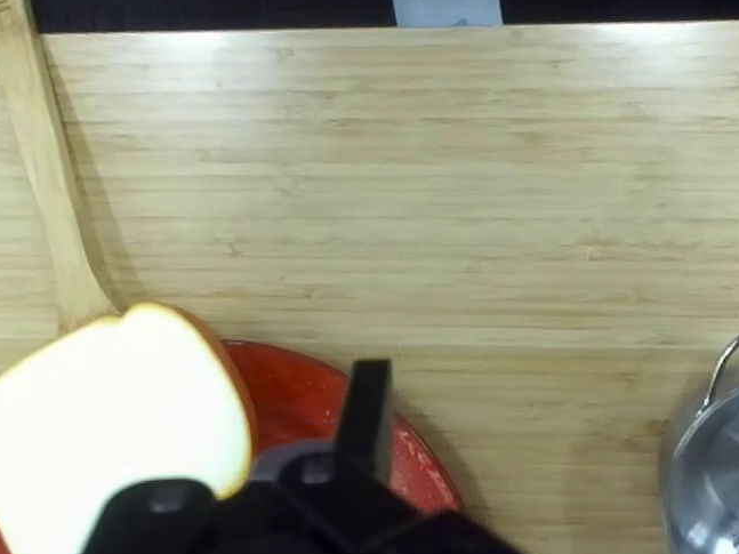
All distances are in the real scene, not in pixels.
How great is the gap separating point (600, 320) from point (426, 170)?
0.11m

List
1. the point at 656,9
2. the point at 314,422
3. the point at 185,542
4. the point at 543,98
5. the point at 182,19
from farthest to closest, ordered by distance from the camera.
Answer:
the point at 182,19 > the point at 656,9 > the point at 314,422 > the point at 543,98 > the point at 185,542

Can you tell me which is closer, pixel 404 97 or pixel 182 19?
pixel 404 97

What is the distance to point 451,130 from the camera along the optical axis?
0.39 meters

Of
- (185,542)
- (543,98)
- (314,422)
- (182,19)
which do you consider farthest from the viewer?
(182,19)

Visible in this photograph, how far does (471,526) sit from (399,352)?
12.52 inches

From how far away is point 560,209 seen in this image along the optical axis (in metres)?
0.39

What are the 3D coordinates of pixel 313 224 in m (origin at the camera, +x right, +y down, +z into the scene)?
(-0.026, -0.025, 0.413)

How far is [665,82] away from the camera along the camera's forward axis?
368 millimetres

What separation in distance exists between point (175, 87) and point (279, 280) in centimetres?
10.4

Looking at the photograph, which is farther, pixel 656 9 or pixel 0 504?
pixel 656 9

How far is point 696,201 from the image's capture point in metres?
0.37

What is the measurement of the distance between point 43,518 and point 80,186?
0.16m

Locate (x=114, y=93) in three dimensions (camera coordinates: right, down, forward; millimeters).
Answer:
(-121, -88, 423)

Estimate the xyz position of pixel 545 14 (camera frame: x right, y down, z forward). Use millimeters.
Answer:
(222, -332, 1044)

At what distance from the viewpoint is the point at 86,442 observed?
0.39 meters

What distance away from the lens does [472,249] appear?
0.40m

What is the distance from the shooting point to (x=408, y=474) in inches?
15.81

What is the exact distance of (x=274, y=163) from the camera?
16.23 inches

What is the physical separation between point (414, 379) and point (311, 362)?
52 mm

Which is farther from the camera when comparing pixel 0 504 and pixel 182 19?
pixel 182 19

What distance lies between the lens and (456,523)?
9.6 centimetres

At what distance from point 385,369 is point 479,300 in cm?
25.8
